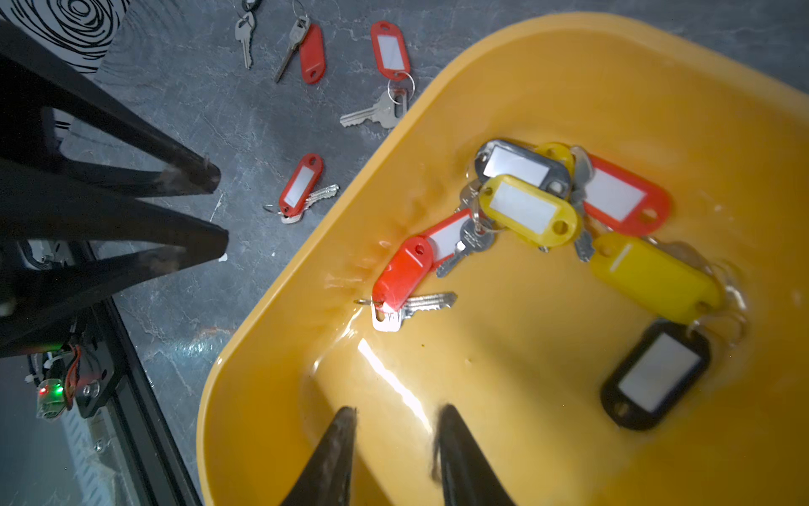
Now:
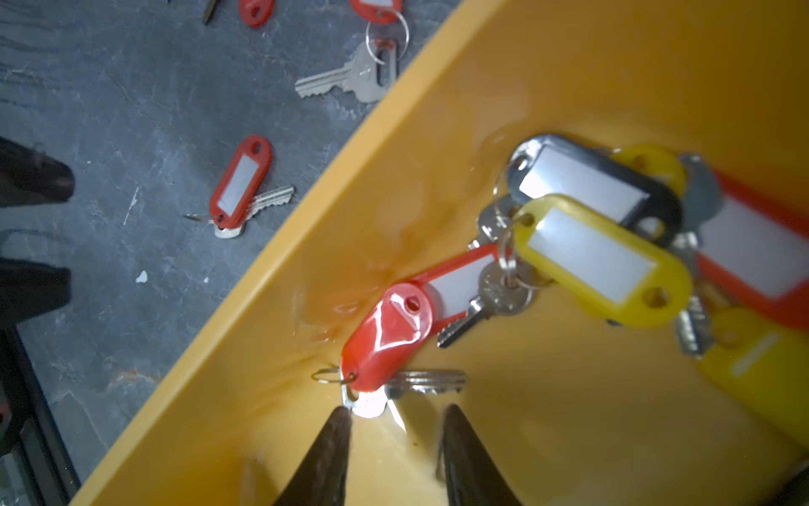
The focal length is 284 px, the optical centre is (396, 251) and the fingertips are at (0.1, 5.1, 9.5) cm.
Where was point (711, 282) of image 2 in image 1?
[595, 220]
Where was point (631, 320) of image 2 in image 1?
[548, 243]
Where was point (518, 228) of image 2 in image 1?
[482, 196]
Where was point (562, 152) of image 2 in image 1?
[506, 149]
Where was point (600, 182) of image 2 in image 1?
[527, 165]
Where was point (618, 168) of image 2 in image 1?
[537, 156]
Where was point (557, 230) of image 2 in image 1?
[505, 195]
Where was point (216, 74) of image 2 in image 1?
[284, 114]
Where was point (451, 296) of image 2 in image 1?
[443, 244]
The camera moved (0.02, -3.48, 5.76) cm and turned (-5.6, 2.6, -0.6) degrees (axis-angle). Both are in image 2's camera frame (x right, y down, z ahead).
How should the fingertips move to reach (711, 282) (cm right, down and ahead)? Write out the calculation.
Match in image 1: (595, 220)
Lens distortion: small
With the camera's turn undone = (595, 220) rotated by (5.6, -2.6, 0.6) degrees = (580, 195)
Shift in x = 580 - 711 = -131 px
Pixels from centre = 580 - 396 = 184 px
Depth = (focal length * move right - pixels from centre * move ahead) / shift = (284 * 0.02 - 184 * 5.76) / (-131) = (5.68 - 1059.84) / (-131) = -1054.16 / (-131) = 8.0 cm
Right of the camera = (x - centre x) * depth / focal length = (711 - 396) * 8.0 / 284 = 8.9 cm
Down from the camera = (y - centre y) * depth / focal length = (282 - 251) * 8.0 / 284 = 0.9 cm
From the fingertips = (right, down, depth) - fingertips = (8.9, 0.9, 8.0) - (0.1, 5.1, 9.5) = (8.8, -4.2, -1.5) cm
Would closing now pinch that exact spot? no
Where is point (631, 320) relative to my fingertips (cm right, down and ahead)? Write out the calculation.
Match in image 1: (548, 243)
Lens distortion: small
With the camera's turn undone = (548, 243) rotated by (5.6, -2.6, 0.6) degrees = (533, 217)
Shift in y = 217 - 320 = -103 px
Pixels from centre = 217 - 251 = -34 px
Depth = (focal length * move down - pixels from centre * move ahead) / shift = (284 * (-3.48) - (-34) * 5.76) / (-103) = (-988.32 - (-195.84)) / (-103) = -792.48 / (-103) = 7.7 cm
Right of the camera: about 6.4 cm
Down from the camera: about 1.7 cm
From the fingertips = (right, down, depth) - fingertips = (6.4, 1.7, 7.7) - (0.1, 5.1, 9.5) = (6.3, -3.4, -1.8) cm
Would closing now pinch that exact spot? no
